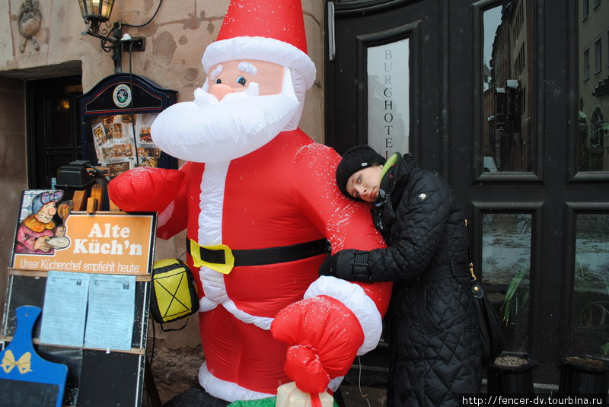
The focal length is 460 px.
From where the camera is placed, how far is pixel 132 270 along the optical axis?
221 centimetres

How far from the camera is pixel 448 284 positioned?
192 cm

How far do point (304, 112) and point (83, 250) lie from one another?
1.52m

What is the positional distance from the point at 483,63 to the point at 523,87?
28 cm

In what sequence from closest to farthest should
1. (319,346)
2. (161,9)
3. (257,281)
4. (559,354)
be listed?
(319,346) → (257,281) → (559,354) → (161,9)

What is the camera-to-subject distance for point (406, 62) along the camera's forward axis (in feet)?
10.2

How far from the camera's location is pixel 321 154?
84.4 inches

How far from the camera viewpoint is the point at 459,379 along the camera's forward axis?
6.20 feet

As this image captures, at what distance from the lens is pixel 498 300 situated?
2916 millimetres

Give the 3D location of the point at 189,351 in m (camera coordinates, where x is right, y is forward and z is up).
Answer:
(-0.82, 3.31, -1.06)

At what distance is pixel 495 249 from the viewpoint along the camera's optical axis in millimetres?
2912

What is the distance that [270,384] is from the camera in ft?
7.09

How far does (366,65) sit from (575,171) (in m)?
1.47

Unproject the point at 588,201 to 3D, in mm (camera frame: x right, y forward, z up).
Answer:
(1663, 2715, 13)

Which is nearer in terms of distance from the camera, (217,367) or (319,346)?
(319,346)

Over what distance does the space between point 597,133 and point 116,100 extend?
313 cm

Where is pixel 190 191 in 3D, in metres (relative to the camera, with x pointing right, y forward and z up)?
(-0.56, 2.30, 0.06)

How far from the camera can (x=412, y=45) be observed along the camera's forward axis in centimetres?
305

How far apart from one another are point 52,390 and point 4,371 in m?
0.32

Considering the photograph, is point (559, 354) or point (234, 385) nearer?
point (234, 385)

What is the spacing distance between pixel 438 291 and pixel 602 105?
1687 millimetres

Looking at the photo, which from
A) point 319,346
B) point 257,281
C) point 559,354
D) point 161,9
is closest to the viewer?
point 319,346
